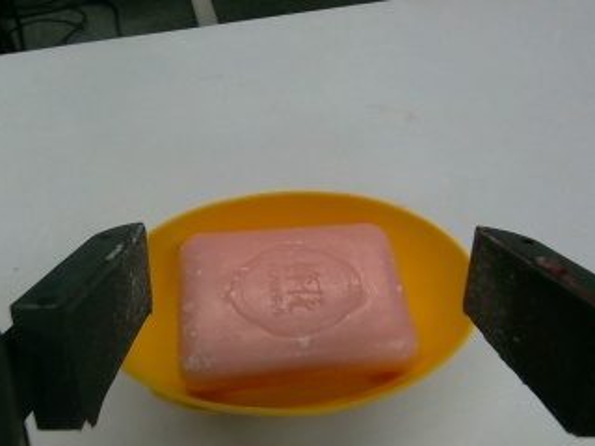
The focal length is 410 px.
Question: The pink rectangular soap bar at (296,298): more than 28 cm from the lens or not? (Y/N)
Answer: N

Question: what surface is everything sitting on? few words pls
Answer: a plain white tabletop

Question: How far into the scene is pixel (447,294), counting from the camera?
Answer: I'd say 14.9 cm.

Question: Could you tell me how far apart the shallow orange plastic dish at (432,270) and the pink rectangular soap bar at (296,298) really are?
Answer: Estimated: 5.7 cm.

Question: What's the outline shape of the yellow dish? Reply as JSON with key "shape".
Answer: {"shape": "oval"}

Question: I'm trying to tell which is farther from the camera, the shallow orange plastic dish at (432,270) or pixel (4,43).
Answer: Pixel (4,43), it's more distant.

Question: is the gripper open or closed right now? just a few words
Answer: open, jaws apart

